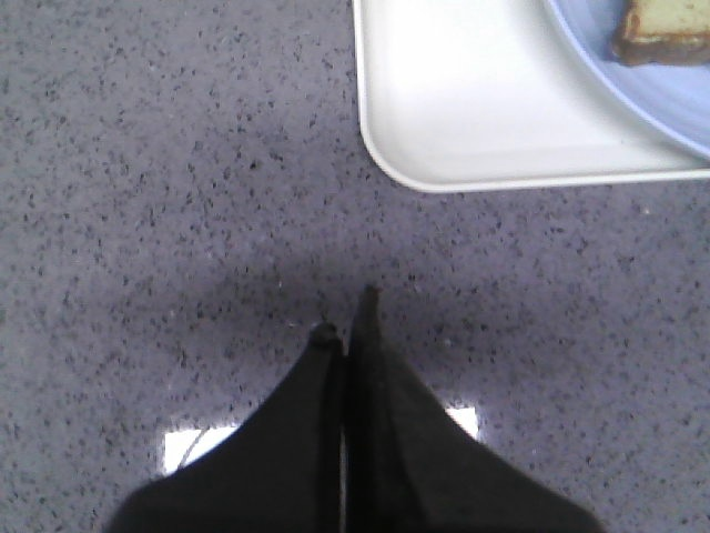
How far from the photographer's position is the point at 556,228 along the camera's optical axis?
239 millimetres

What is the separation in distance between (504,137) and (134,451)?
0.679 ft

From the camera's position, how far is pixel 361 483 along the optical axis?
3.42 inches

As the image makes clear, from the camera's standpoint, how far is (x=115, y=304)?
0.772ft

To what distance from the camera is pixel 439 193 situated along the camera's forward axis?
24.0cm

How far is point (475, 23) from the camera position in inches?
9.92

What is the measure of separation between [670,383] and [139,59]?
0.273 metres

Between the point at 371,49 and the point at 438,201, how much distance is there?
76mm

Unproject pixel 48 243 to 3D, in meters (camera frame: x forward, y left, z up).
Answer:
(0.239, 0.134, -0.001)

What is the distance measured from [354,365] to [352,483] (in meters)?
0.025

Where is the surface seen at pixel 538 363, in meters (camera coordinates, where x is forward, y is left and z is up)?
(0.231, -0.077, -0.051)

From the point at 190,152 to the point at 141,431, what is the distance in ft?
0.396

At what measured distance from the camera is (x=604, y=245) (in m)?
0.238

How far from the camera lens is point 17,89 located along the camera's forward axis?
0.249m

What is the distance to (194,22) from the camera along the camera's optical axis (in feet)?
0.831

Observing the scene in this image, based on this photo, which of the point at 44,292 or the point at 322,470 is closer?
the point at 322,470

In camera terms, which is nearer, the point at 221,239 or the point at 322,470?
the point at 322,470

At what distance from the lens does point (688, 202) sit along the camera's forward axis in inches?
9.49

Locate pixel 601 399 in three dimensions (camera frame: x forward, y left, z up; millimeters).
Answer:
(229, -103, -66)

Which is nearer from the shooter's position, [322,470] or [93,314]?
[322,470]

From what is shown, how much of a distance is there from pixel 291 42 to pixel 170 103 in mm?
62
